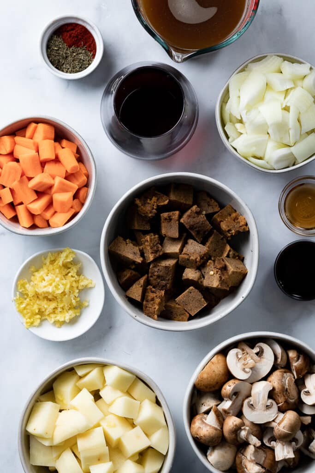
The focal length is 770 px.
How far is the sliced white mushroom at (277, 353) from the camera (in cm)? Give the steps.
Edges: (271, 338), (284, 367)
Physical span ≈ 2.9 cm
Span in the image = √((284 − 271)² + (367 − 338)²) = 32 px
Distance = focal length × physical span ÷ span in the image = 770 × 2.9 ÷ 32 = 69.8 cm
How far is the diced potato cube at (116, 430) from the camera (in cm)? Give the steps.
Edges: (127, 420), (107, 442)
Physical span ≈ 2.8 cm
Span in the image = √((127 − 107)² + (442 − 420)²) = 30 px
Distance = focal length × physical span ÷ span in the image = 770 × 2.8 ÷ 30 = 71.9 cm
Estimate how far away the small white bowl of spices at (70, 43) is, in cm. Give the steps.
Edges: (40, 47), (103, 47)
Physical span ≈ 6.3 cm
Span in the image = 103 − 40 = 63 px
Distance = focal length × physical span ÷ span in the image = 770 × 6.3 ÷ 63 = 77.0 cm
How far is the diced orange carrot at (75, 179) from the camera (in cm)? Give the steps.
Edges: (70, 181), (84, 172)
Physical span ≈ 1.6 cm
Span in the image = √((84 − 70)² + (181 − 172)²) = 17 px
Distance = focal length × physical span ÷ span in the image = 770 × 1.6 ÷ 17 = 72.5 cm
